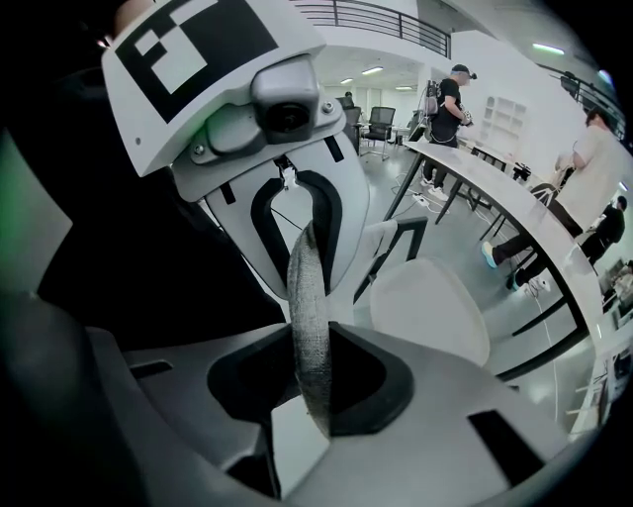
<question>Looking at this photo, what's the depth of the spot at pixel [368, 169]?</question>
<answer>2.16 m.</answer>
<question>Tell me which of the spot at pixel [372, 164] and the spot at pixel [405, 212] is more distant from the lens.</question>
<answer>The spot at pixel [372, 164].</answer>
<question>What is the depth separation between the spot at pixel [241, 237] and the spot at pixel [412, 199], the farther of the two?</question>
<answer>1.40 m.</answer>
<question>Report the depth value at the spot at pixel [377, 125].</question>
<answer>2.12 m.</answer>
